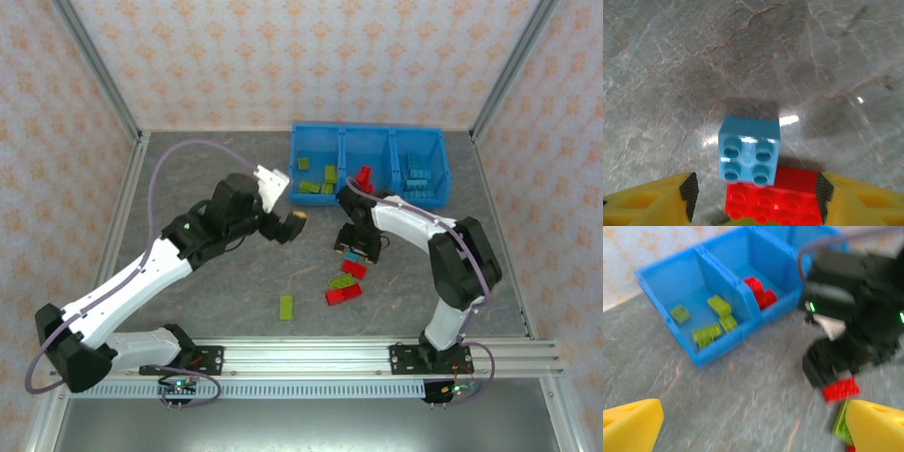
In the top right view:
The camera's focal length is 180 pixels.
Operator: sideways + vertical offset from gripper axis to the light blue brick @ (750, 155)
Use mm. Digits only. Positive means right and up.
Robot: [-3, +9]
Operator: Which way is the red brick @ (772, 200) from the hand, and how far along each of the hand's axes (mm)? Digits only. Positive means right and up and forward.
Robot: [+10, -24, +7]
Operator: distance camera the light blue brick @ (750, 155)
Use mm. Digits only.
Robot: 97
